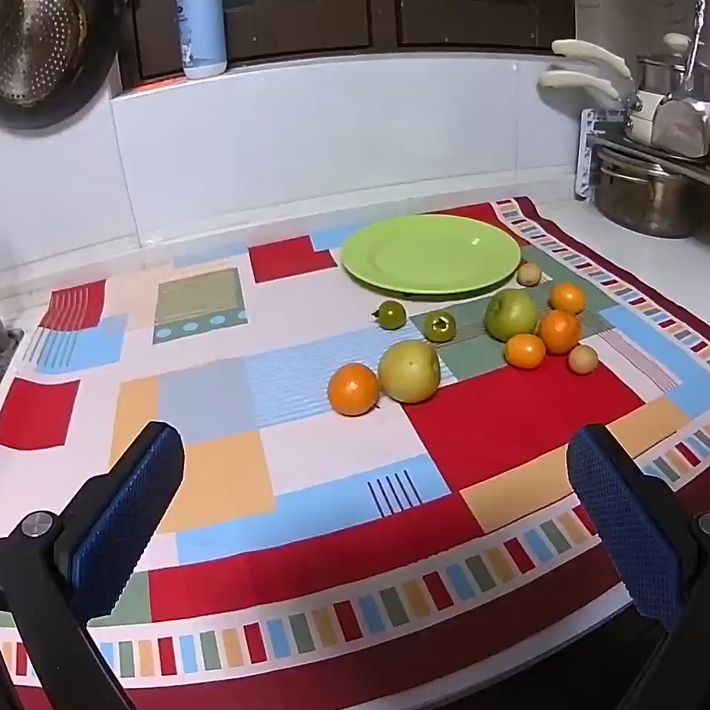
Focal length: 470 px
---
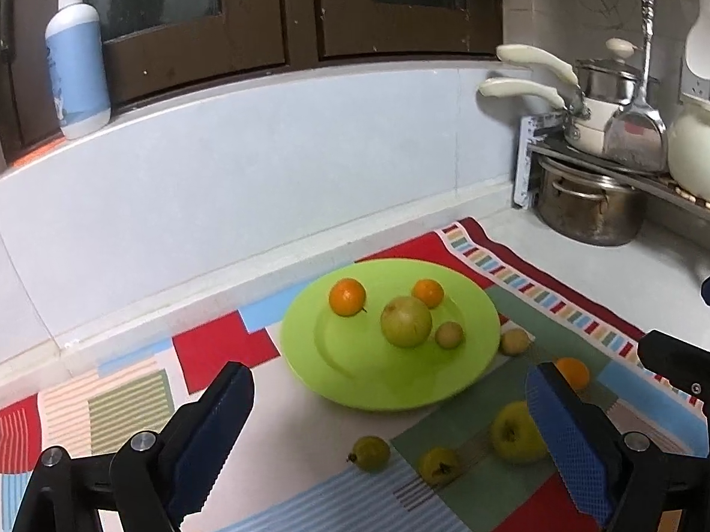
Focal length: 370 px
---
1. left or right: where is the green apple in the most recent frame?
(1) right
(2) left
(1)
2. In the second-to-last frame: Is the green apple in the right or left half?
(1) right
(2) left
(1)
